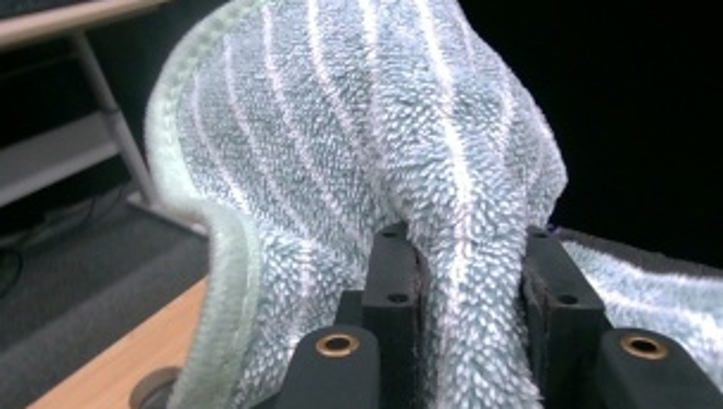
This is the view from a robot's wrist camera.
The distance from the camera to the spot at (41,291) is 5.4 feet.
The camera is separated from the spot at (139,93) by 6.2 feet.
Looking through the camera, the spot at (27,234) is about 6.3 feet away.
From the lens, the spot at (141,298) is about 5.1 feet away.
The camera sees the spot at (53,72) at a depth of 5.5 feet.
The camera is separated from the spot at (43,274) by 5.6 feet.
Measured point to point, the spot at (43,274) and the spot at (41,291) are 0.3 feet apart.
